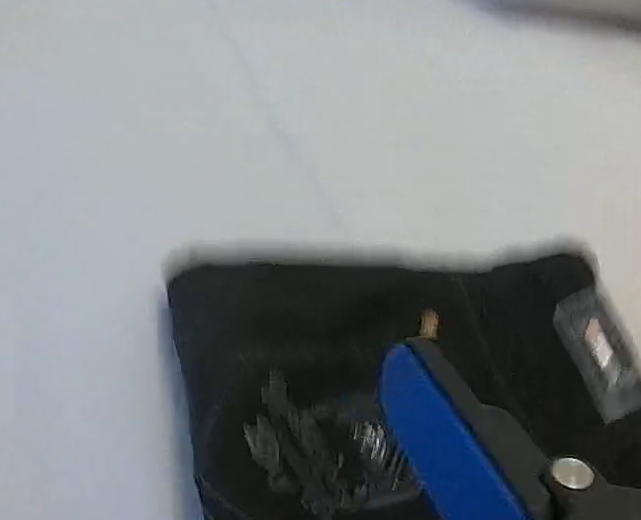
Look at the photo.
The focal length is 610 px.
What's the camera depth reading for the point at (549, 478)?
Approximately 8.2 cm.
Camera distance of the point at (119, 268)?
Approximately 35.3 cm.
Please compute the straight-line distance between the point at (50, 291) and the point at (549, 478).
About 31.4 cm apart.
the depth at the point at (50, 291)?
That's 33.0 cm.
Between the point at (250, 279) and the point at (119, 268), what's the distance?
~8.1 cm
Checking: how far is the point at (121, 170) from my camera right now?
Its depth is about 43.7 cm.
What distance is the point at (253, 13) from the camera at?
Maybe 76.7 cm.
